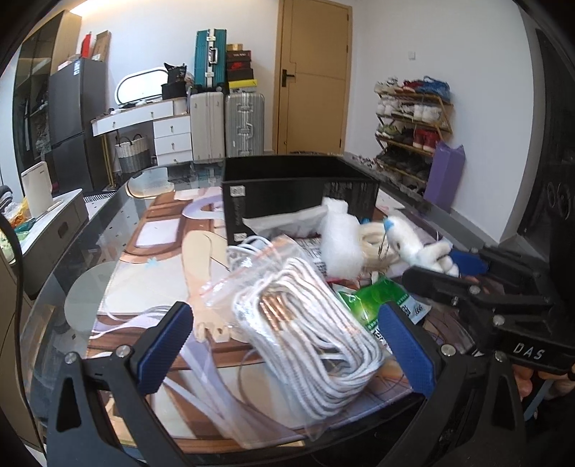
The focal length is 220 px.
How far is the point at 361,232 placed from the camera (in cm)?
23.8

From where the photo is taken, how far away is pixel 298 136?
2.378 metres

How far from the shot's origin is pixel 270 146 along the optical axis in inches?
92.74

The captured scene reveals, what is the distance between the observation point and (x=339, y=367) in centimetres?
10.6

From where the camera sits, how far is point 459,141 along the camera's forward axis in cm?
111.1

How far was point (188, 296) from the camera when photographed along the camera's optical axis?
170mm

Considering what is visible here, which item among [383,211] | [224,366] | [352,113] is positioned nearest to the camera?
[224,366]

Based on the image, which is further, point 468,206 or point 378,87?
point 378,87

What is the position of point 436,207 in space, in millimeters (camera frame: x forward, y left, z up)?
(389, -319, 67)

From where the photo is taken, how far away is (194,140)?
164.8 centimetres

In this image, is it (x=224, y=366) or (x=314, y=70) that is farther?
(x=314, y=70)

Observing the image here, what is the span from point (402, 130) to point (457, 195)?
71.4cm

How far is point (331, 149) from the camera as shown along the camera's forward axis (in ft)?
8.487

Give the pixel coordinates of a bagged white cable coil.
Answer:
[309, 338]

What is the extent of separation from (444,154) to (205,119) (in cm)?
182.0

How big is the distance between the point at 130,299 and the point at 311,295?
0.158 m

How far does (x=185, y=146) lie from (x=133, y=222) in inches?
67.69

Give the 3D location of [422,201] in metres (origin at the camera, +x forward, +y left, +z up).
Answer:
(0.408, -0.294, 0.082)
